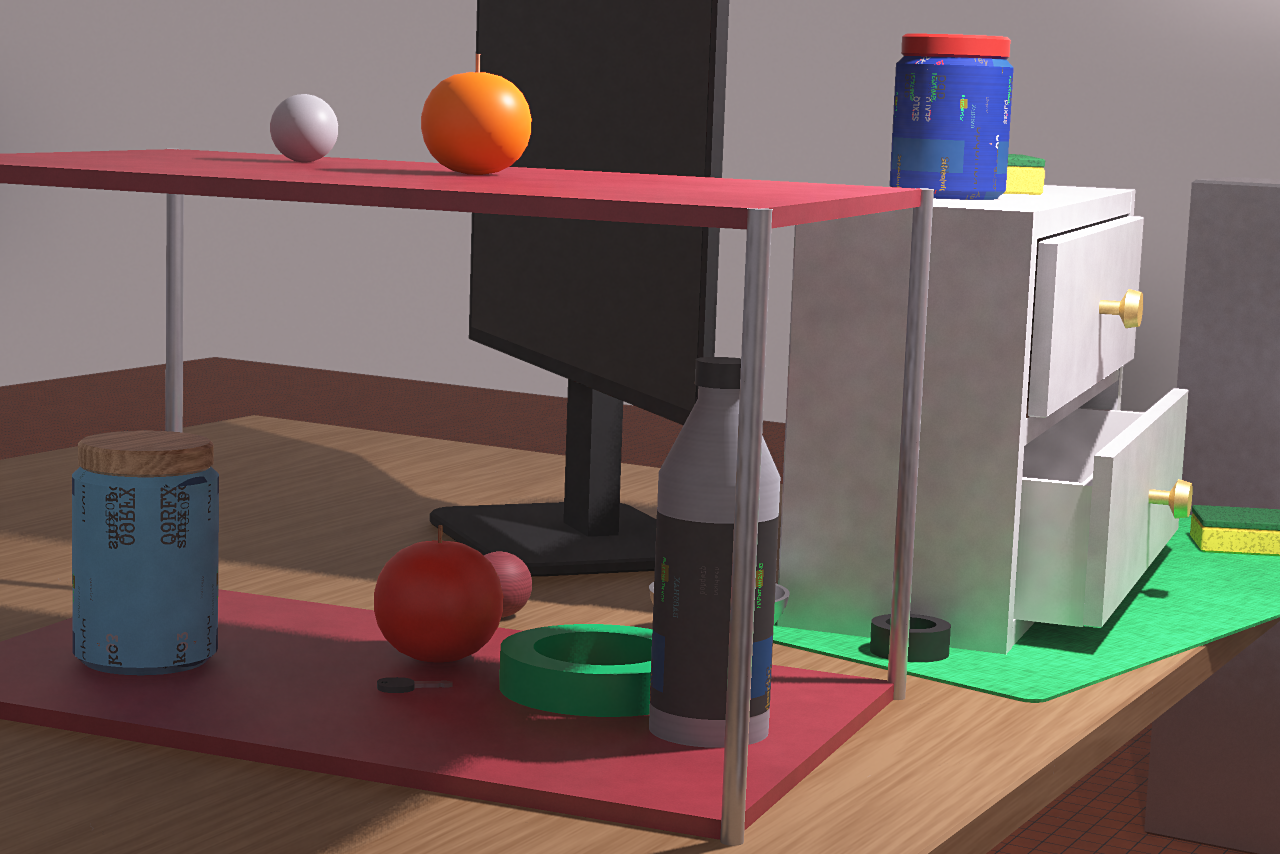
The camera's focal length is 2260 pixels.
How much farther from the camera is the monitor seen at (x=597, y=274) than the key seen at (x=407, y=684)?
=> From the viewpoint, the monitor seen at (x=597, y=274) is farther than the key seen at (x=407, y=684) by approximately 0.38 m.
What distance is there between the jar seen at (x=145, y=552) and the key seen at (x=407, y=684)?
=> A string stretched from the jar seen at (x=145, y=552) to the key seen at (x=407, y=684) would measure 0.16 m.
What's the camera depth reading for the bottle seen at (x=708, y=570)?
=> From the viewpoint of this photo, the bottle seen at (x=708, y=570) is 1.17 m away.
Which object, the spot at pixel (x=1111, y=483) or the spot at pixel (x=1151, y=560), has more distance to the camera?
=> Between the spot at pixel (x=1151, y=560) and the spot at pixel (x=1111, y=483), the one that lies farther from the camera is the spot at pixel (x=1151, y=560).
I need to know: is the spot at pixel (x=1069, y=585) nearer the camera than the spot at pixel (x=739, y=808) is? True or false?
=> false
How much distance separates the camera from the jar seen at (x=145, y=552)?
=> The estimated depth of the jar seen at (x=145, y=552) from the camera is 1.26 m.
